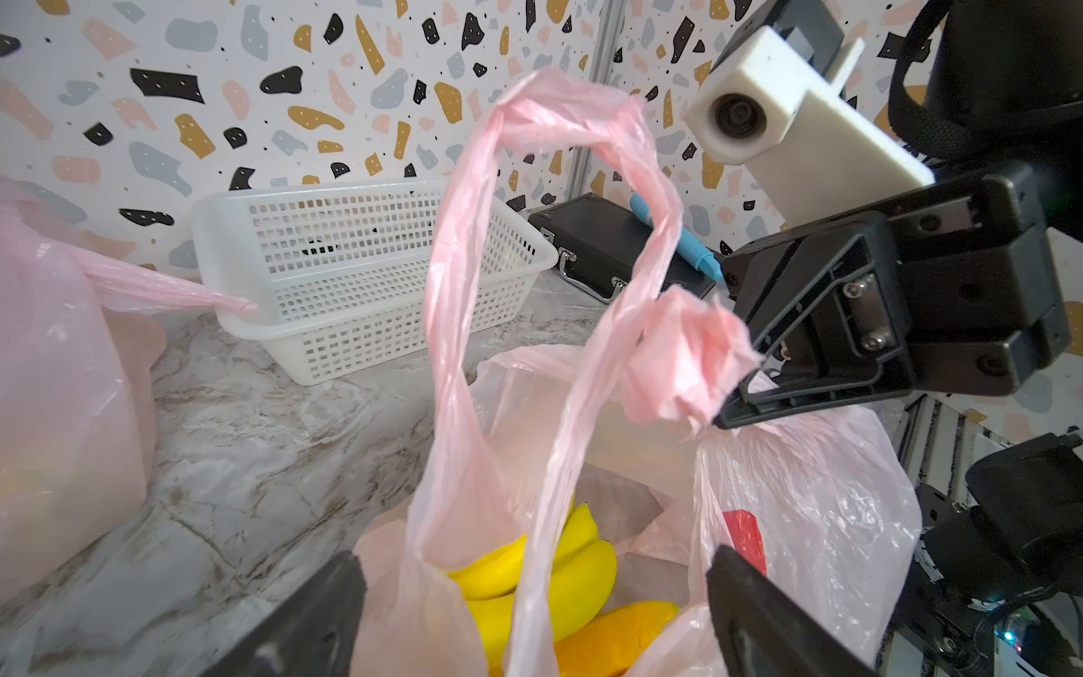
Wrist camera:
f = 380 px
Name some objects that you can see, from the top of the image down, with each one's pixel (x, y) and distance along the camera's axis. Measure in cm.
black case: [604, 240]; 61.6 cm
blue marker: [689, 247]; 59.6 cm
white plastic basket: [336, 274]; 52.0 cm
yellow banana: [609, 645]; 23.3 cm

